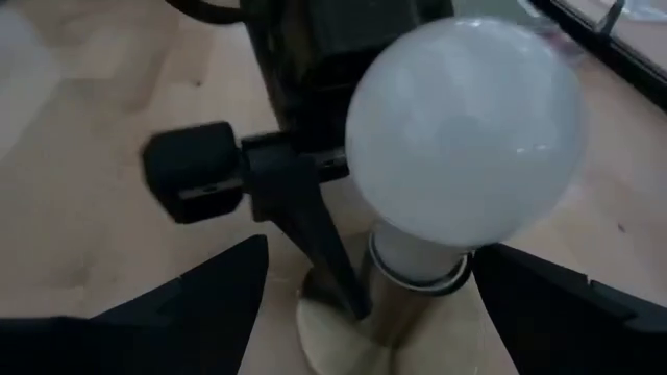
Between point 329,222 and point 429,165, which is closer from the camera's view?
point 429,165

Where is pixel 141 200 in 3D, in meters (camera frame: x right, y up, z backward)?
(-0.133, -0.008, -0.229)

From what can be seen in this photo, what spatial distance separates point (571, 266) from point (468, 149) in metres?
0.21

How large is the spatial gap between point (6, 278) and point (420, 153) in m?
0.24

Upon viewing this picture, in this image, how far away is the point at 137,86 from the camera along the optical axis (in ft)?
1.03

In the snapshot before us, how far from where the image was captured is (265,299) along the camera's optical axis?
0.19 meters

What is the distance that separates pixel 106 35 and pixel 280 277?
1.175ft

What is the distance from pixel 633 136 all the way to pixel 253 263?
1.291 ft

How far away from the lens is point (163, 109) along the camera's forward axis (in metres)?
0.29

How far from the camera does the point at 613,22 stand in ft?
1.44

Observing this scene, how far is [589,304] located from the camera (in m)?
0.06

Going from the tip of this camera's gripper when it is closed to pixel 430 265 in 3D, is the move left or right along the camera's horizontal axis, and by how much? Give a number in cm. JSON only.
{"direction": "right", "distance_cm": 2.0}

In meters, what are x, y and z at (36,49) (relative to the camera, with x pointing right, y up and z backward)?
(-0.305, 0.142, -0.341)

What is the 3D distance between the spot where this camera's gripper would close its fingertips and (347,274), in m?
0.06

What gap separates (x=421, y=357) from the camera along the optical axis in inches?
6.92

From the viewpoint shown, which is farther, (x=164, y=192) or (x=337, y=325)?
(x=337, y=325)

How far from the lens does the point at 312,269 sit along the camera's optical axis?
0.664 feet

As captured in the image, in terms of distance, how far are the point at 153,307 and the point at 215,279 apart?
14mm

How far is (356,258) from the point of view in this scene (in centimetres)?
21.1

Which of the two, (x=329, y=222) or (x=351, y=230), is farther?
(x=351, y=230)

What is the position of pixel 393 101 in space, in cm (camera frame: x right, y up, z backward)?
(1.3, 1.9, -7.5)

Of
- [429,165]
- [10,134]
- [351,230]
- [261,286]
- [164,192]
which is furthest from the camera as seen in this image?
[10,134]

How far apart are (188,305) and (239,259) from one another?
2.4cm

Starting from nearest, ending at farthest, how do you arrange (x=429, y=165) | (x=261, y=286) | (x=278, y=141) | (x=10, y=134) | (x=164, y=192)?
(x=429, y=165)
(x=261, y=286)
(x=164, y=192)
(x=278, y=141)
(x=10, y=134)

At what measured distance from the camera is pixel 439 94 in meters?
0.07

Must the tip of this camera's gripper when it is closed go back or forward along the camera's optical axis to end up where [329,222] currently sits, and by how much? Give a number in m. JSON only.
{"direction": "forward", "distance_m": 0.057}

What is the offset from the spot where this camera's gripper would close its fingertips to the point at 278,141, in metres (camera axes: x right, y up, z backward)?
(-0.039, 0.042, -0.055)
